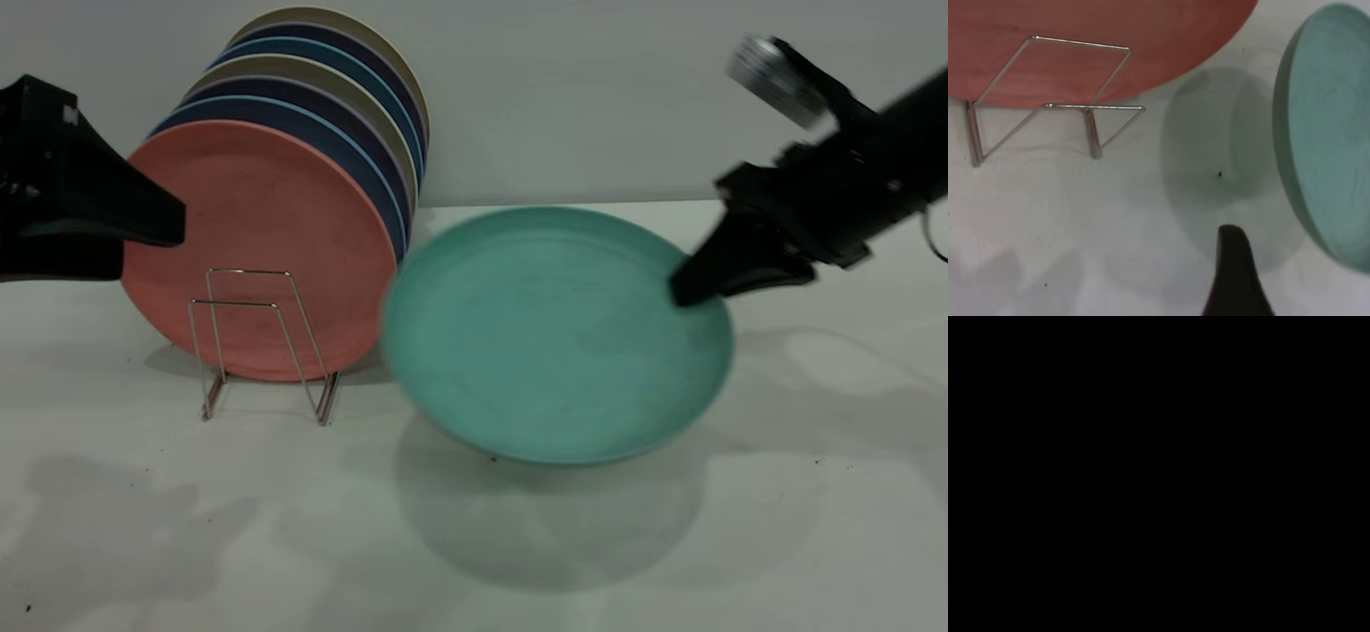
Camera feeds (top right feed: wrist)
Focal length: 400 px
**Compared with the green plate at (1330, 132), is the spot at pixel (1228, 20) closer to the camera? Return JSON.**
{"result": true}

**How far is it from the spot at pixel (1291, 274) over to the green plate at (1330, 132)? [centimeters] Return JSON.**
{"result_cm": 15}

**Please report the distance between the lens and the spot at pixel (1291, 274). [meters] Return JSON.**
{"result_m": 0.40}

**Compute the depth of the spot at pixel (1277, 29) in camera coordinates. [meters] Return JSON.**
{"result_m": 0.48}

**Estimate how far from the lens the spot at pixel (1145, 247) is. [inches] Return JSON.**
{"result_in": 13}

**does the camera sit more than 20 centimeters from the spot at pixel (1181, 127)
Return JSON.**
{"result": true}

